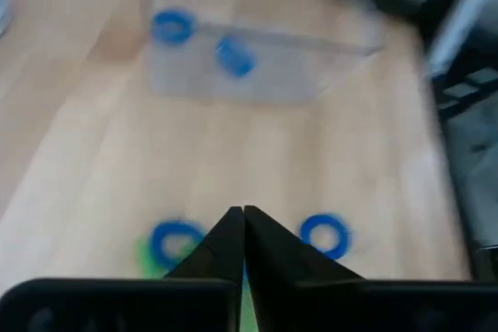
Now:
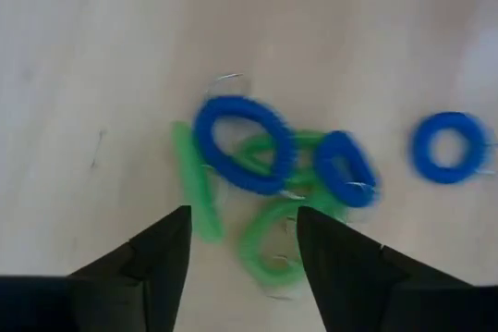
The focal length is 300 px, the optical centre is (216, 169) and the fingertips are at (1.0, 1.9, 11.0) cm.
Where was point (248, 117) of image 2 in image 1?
[182, 233]
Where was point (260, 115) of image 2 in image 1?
[189, 230]
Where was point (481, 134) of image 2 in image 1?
[344, 226]
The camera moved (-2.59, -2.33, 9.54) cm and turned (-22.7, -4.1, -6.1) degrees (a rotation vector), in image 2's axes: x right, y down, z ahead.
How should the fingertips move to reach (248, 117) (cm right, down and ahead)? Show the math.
Match in image 1: (182, 233)
Lens distortion: small
Corrected for the turn = (182, 233) rotated by (22.7, 4.1, 6.1) degrees = (204, 110)
Disparity in x = 204 - 248 = -44 px
Pixels from centre = 204 - 216 = -12 px
Depth = (focal length × move right - pixels from centre × move ahead) / disparity = (300 × (-2.59) - (-12) × 9.54) / (-44) = (-777 - (-114.48)) / (-44) = -662.52 / (-44) = 15.1 cm
Right of the camera = (x - centre x) × depth / focal length = (248 - 216) × 15.1 / 300 = 1.6 cm
Down from the camera = (y - centre y) × depth / focal length = (117 - 169) × 15.1 / 300 = -2.6 cm
From the fingertips = (right, down, depth) - fingertips = (1.6, -2.6, 15.1) - (1.0, 1.9, 11.0) = (0.6, -4.5, 4.1) cm
Would the fingertips close on that exact spot? no
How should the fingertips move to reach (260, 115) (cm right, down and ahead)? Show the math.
Match in image 1: (189, 230)
Lens distortion: small
Corrected for the turn = (189, 230) rotated by (22.7, 4.1, 6.1) degrees = (211, 108)
Disparity in x = 211 - 260 = -49 px
Pixels from centre = 211 - 216 = -5 px
Depth = (focal length × move right - pixels from centre × move ahead) / disparity = (300 × (-2.59) - (-5) × 9.54) / (-49) = (-777 - (-47.7)) / (-49) = -729.3 / (-49) = 14.9 cm
Right of the camera = (x - centre x) × depth / focal length = (260 - 216) × 14.9 / 300 = 2.2 cm
Down from the camera = (y - centre y) × depth / focal length = (115 - 169) × 14.9 / 300 = -2.7 cm
From the fingertips = (right, down, depth) - fingertips = (2.2, -2.7, 14.9) - (1.0, 1.9, 11.0) = (1.2, -4.6, 3.9) cm
Would the fingertips close on that exact spot? no
